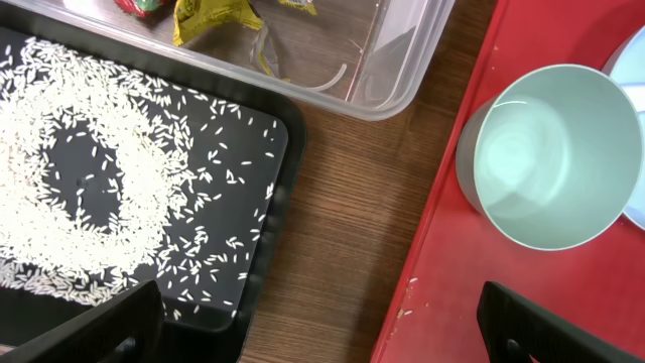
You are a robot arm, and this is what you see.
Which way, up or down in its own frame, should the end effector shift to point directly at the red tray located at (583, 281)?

down

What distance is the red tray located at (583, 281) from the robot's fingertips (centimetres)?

28.8

